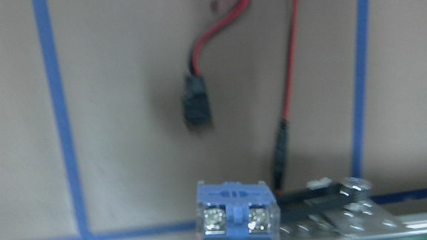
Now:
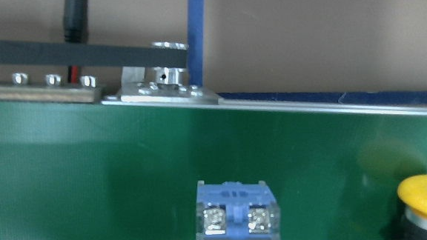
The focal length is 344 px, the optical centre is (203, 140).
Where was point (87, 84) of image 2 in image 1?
hidden
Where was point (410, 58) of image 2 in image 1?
out of view
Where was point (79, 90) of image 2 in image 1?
hidden
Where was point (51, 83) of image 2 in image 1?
hidden
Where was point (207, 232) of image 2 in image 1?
moved
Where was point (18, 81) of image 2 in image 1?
hidden
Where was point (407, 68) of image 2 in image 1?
out of view
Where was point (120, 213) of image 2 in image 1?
out of view
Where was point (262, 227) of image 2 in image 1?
moved
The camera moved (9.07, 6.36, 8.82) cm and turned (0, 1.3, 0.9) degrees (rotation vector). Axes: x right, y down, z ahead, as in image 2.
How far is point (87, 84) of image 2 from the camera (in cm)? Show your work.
Same point in image 1: hidden, so can't triangulate
Depth ≈ 15.5 cm
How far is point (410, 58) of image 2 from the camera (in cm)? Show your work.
Same point in image 1: out of view, so can't triangulate
Depth ≈ 24.8 cm
